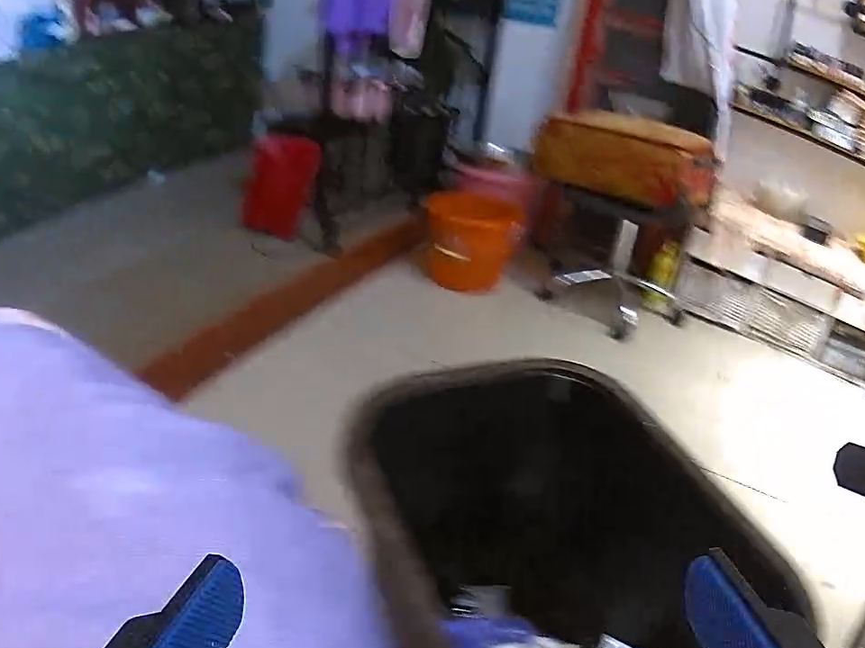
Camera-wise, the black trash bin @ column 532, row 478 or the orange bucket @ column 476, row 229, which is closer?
black trash bin
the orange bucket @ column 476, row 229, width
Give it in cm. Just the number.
27.3
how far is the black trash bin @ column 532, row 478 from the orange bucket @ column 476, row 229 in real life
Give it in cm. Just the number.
128.4
